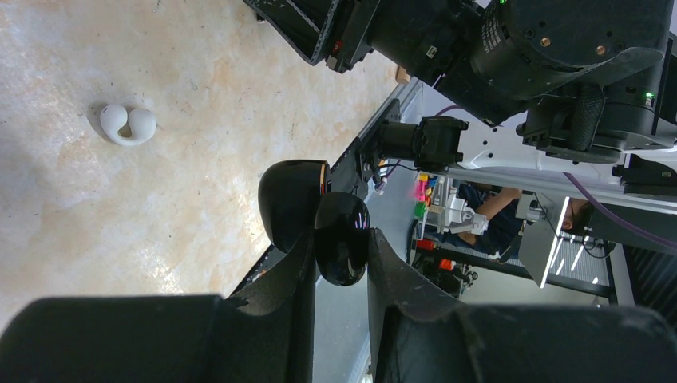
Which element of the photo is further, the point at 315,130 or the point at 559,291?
the point at 559,291

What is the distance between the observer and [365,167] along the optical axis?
54.7cm

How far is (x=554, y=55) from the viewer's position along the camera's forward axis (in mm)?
148

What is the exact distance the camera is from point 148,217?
0.723ft

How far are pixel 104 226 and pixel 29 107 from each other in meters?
0.07

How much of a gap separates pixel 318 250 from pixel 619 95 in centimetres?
20.5

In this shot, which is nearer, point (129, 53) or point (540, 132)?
point (129, 53)

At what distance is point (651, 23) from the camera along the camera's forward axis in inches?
5.54

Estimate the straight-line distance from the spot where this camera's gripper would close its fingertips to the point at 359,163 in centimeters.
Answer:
39.1

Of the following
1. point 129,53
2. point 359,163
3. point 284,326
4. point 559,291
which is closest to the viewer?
point 284,326

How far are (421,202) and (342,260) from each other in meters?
0.93

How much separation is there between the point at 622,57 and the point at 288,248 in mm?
173

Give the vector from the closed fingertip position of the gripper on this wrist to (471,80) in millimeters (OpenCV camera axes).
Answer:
(80, -89, 66)

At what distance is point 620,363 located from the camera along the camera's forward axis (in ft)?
0.10

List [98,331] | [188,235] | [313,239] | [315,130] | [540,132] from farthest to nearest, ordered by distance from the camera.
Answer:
[315,130] → [188,235] → [540,132] → [313,239] → [98,331]

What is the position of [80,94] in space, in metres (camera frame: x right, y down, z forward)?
(-0.133, -0.049, 0.171)

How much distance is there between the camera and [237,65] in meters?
0.27

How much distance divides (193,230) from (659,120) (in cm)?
32.3

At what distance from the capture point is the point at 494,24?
0.543ft

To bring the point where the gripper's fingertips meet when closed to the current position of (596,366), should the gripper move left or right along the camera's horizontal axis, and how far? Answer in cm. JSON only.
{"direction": "right", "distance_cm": 2.2}

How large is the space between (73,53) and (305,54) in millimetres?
135

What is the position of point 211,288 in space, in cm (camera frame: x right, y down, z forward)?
(-11.1, 8.1, 28.9)

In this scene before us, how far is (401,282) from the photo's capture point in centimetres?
8.8

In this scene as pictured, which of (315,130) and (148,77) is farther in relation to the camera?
(315,130)

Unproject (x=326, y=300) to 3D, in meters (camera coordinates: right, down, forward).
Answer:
(-0.027, 0.161, 0.511)

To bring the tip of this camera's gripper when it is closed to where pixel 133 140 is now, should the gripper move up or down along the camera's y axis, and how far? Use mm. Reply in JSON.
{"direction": "up", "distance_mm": 48}

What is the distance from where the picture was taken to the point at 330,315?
54.2 centimetres
